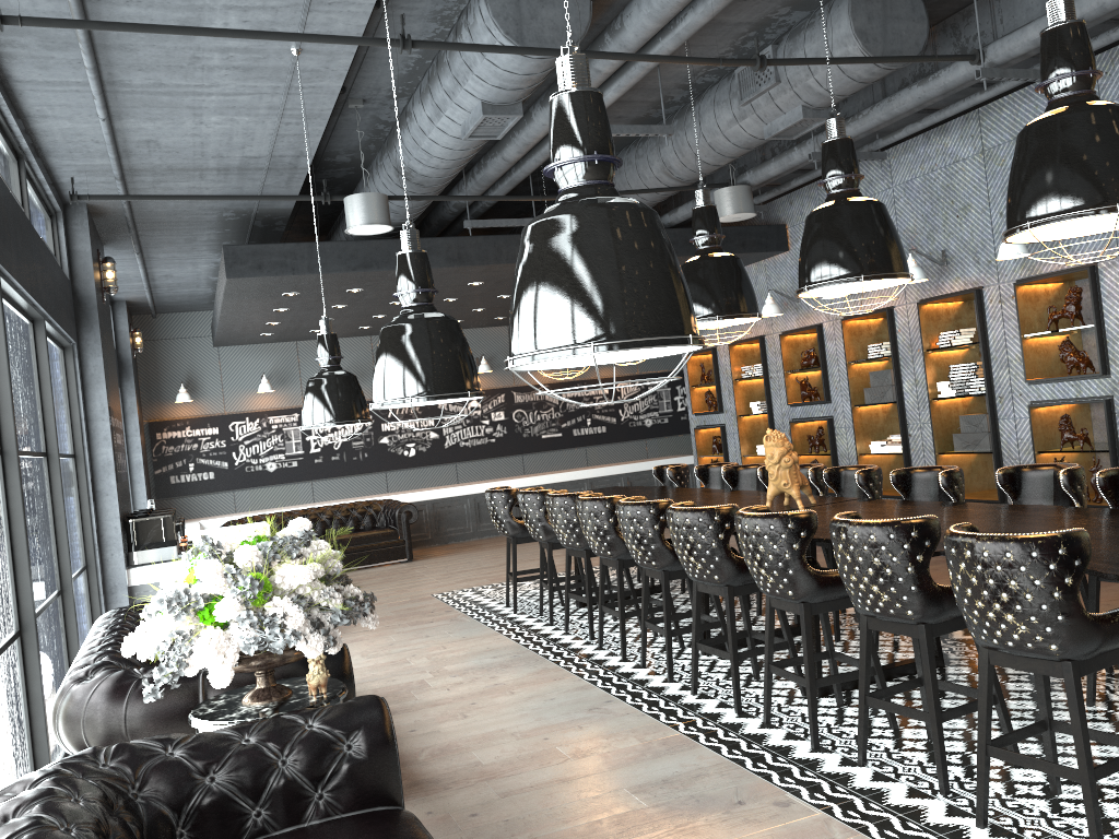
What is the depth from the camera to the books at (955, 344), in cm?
867.2
